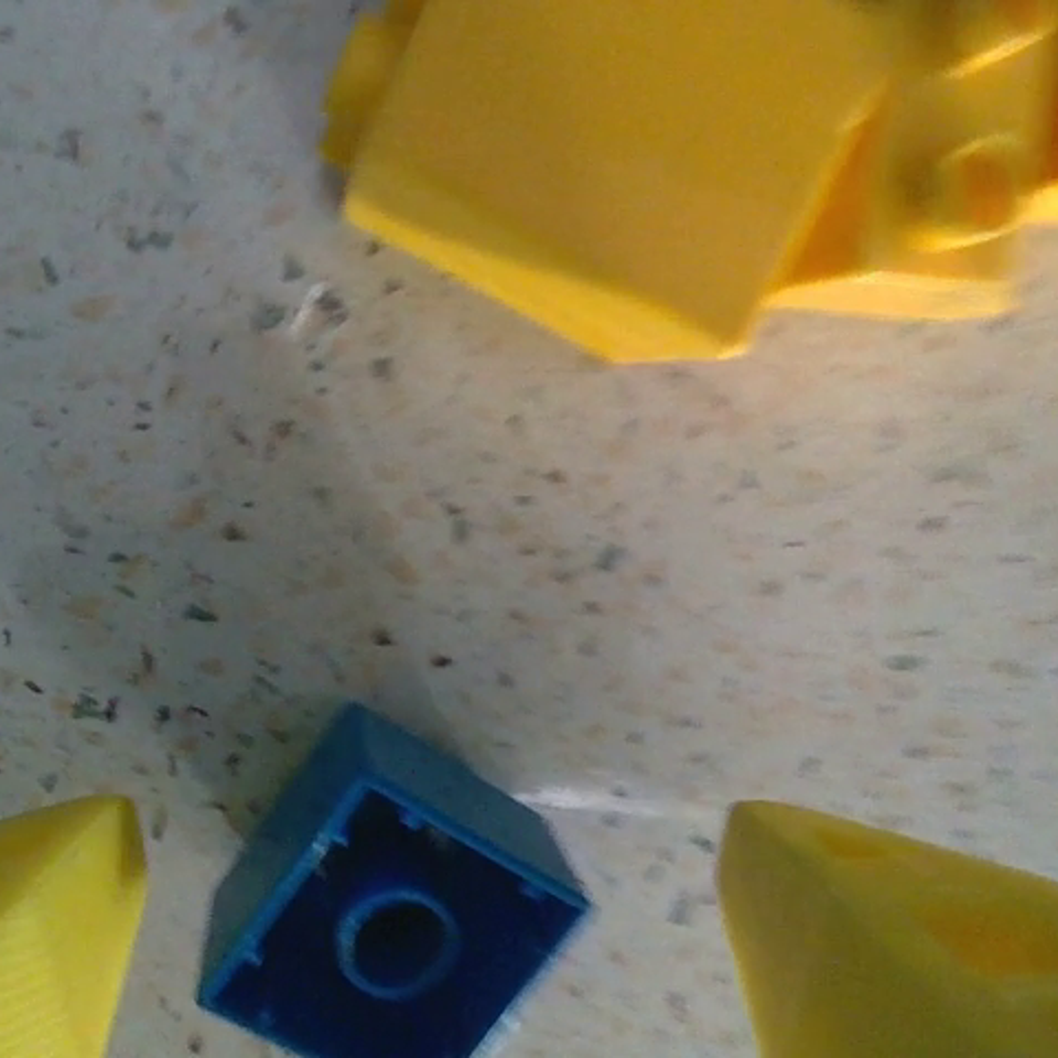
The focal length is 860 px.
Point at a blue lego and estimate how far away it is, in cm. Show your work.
Pixel: (400, 898)
Endpoints: (256, 834), (511, 1004)
Apparent size = √((511 − 256)² + (1004 − 834)²) = 306 px
True size ≈ 3.6 cm
Distance = focal length × true size ÷ apparent size = 860 × 3.6 ÷ 306 = 10.1 cm
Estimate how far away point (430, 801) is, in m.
0.09
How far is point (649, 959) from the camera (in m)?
0.12
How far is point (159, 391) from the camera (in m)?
0.10
